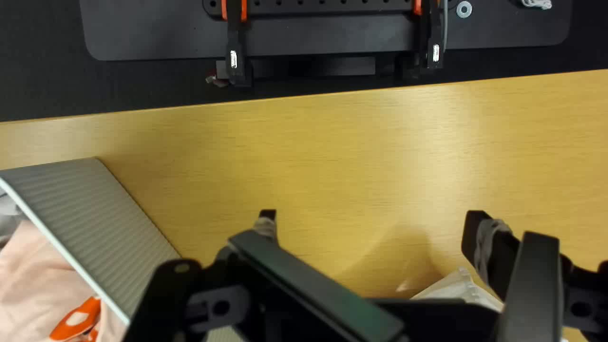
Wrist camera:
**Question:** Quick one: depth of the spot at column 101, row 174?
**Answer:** 40.4 cm

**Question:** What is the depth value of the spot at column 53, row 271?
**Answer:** 35.6 cm

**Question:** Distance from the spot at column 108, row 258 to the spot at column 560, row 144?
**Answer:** 53.3 cm

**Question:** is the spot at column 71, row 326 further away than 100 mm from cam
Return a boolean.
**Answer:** true

